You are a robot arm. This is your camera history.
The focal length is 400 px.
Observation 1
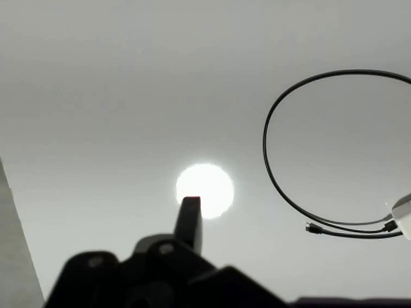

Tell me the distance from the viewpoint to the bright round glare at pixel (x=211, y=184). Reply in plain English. Estimated at 56.6 centimeters.
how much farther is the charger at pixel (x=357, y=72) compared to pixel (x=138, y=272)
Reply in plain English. Just about 36.0 centimeters.
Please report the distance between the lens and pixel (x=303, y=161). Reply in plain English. The depth is 53.2 centimeters.
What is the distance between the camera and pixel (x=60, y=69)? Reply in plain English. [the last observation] Estimated at 51.9 centimeters.
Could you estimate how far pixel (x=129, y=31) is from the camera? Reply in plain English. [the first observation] Roughly 48.8 centimeters.
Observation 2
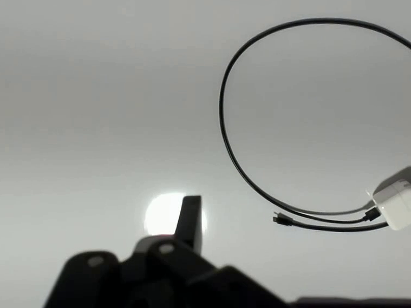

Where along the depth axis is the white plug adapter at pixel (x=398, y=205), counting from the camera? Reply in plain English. Approximately 43.7 centimeters.
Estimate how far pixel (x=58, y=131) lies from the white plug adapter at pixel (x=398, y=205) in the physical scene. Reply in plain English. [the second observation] That's roughly 39.8 centimeters.
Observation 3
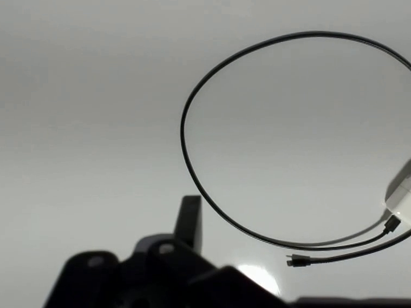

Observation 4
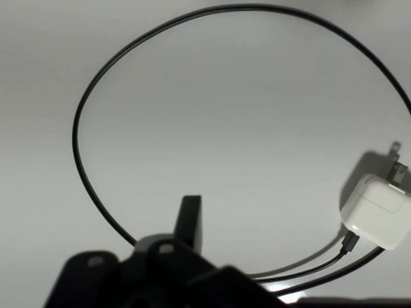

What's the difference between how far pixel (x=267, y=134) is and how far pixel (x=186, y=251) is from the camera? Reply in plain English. Around 20.7 centimeters, I think.
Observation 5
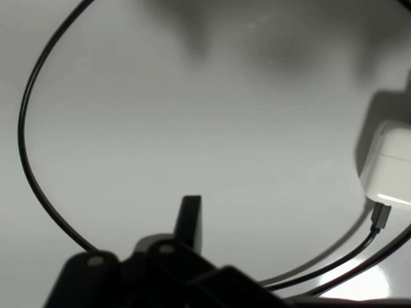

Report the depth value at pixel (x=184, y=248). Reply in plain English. The camera is 11.6 centimeters from pixel (x=184, y=248).
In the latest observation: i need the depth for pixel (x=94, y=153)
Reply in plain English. Pixel (x=94, y=153) sits about 28.3 centimeters away.
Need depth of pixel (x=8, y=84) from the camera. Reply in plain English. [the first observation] Roughly 53.7 centimeters.
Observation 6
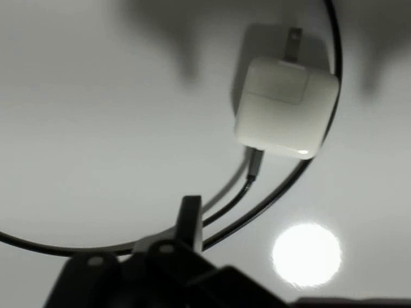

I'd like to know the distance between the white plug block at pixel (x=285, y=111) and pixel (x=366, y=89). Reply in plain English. roughly 5.7 centimeters
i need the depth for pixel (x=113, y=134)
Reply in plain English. 24.5 centimeters, roughly.
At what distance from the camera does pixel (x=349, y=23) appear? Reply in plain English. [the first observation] The depth is 45.2 centimeters.
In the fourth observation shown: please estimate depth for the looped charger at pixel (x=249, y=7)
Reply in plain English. I'd estimate 30.9 centimeters.
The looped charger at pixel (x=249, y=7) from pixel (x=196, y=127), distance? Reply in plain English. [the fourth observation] Around 10.3 centimeters, point to point.
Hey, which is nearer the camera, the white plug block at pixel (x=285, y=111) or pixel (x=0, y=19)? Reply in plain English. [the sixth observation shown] The nearer one is the white plug block at pixel (x=285, y=111).
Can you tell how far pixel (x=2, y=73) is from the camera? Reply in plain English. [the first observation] 53.1 centimeters, roughly.
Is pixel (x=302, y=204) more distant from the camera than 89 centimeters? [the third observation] No.
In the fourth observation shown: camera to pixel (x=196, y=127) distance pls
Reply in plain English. Estimated at 33.1 centimeters.
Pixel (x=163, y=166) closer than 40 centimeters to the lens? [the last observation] Yes.
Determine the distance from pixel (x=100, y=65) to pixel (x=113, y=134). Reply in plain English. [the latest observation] It's about 4.0 centimeters.
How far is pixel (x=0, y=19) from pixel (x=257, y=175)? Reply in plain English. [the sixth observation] roughly 16.7 centimeters
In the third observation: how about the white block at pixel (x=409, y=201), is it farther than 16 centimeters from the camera Yes.
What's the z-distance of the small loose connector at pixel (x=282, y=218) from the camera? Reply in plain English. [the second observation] That's 48.4 centimeters.
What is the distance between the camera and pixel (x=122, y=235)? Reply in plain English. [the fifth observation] It's about 29.3 centimeters away.
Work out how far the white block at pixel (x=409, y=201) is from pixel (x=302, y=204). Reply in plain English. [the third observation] Looks like 10.7 centimeters.
